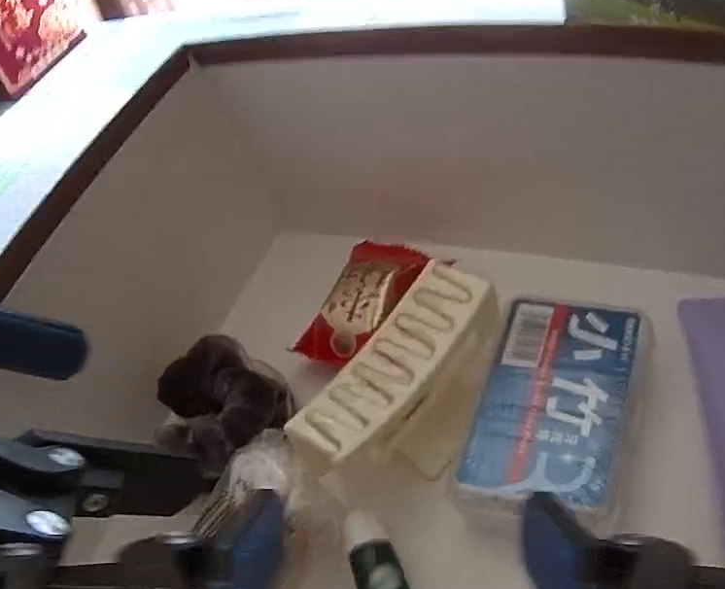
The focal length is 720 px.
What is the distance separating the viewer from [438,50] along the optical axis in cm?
24.7

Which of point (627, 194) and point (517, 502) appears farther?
point (627, 194)

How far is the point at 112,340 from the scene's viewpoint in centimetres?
28.0

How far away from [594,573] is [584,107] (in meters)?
0.187

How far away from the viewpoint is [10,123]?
58.3cm

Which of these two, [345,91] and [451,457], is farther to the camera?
[345,91]

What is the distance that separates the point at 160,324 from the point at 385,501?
12.3cm

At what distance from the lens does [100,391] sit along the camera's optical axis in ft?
0.911

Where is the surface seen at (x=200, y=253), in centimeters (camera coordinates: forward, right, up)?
(32.3, -7.3, 1.9)

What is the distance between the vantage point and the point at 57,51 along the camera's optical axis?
63.3 cm

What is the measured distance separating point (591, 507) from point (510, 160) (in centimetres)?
13.5

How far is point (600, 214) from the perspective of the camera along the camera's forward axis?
0.910ft

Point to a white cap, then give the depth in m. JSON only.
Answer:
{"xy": [365, 530], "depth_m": 0.248}

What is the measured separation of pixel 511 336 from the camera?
0.254 m

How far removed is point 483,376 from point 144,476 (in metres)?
0.125

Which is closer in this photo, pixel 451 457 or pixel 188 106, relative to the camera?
pixel 451 457

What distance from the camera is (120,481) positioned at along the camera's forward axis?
167 millimetres

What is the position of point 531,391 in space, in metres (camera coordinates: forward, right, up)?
(0.237, 0.056, -0.032)
